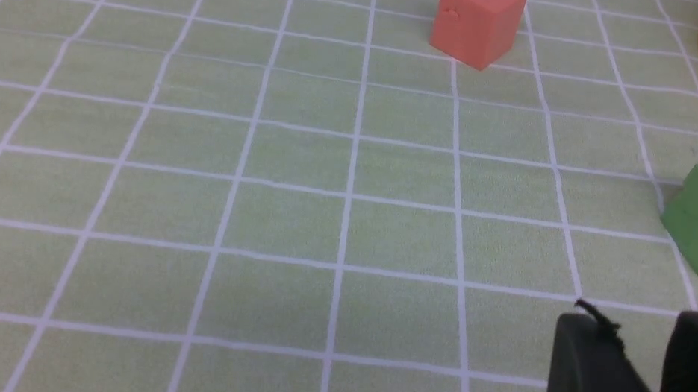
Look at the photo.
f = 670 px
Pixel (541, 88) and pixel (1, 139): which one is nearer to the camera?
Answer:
Pixel (1, 139)
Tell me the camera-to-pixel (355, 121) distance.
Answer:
32.5 centimeters
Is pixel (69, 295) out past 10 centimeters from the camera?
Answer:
Yes
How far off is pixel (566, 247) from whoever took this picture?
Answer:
28.2 centimeters
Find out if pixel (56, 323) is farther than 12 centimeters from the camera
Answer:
Yes
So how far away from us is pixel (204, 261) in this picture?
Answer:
25.4 centimeters
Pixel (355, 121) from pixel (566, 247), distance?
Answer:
11.4 centimeters
